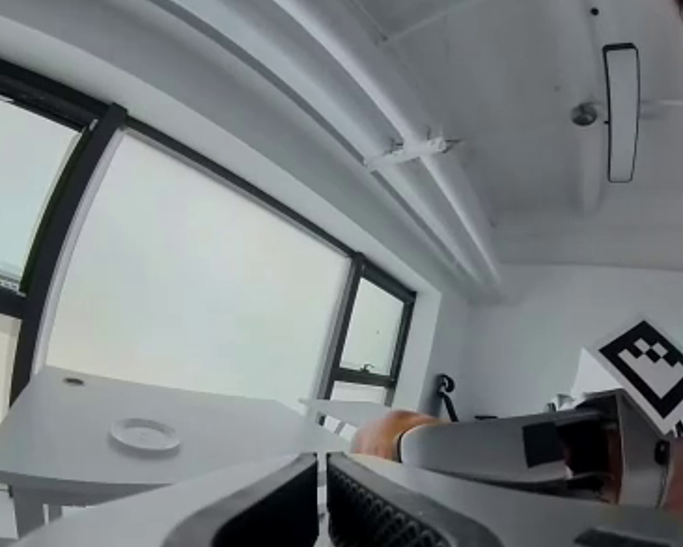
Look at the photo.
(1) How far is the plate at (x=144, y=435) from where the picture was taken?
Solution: 0.43 m
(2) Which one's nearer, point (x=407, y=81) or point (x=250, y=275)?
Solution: Point (x=250, y=275)
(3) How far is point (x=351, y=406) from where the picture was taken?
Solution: 1.49 m
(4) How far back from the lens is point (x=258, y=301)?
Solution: 1.47 m
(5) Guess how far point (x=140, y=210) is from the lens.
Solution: 1.05 m
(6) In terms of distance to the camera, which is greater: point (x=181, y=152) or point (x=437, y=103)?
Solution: Point (x=437, y=103)
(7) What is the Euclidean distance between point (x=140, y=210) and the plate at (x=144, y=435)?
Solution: 0.99 m
